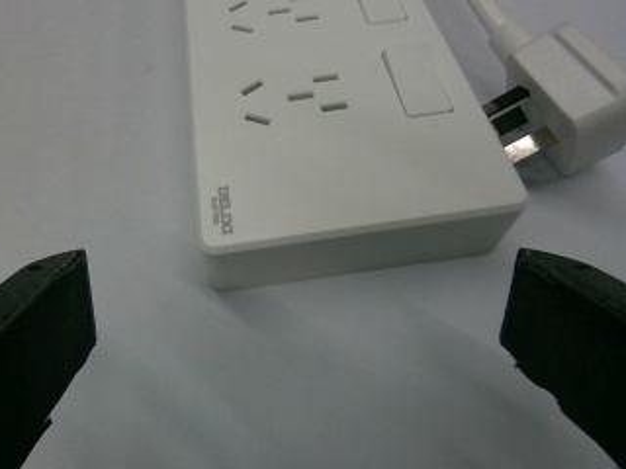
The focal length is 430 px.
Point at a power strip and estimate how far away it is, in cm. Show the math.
Pixel: (357, 176)
Edges: (195, 145), (490, 125)
Apparent size = sqrt((490 - 195)**2 + (145 - 125)**2) = 296 px
True size ~ 8.4 cm
Distance = focal length * true size / apparent size = 430 * 8.4 / 296 = 12.2 cm
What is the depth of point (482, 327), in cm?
11.7
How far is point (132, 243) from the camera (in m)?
0.138
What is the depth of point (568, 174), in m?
0.131
